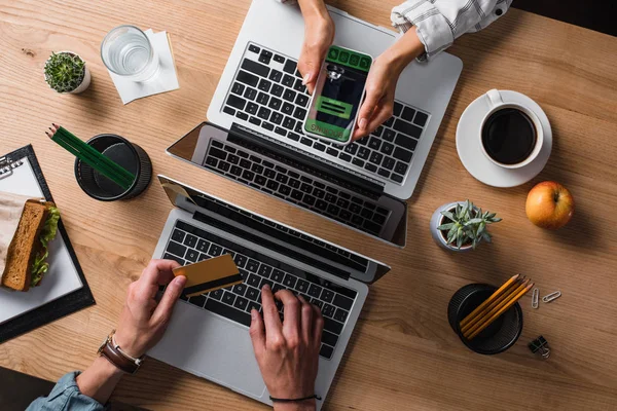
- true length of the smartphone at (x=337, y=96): 0.12 metres
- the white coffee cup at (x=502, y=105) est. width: 0.09 metres
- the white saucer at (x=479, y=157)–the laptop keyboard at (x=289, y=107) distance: 0.27 metres
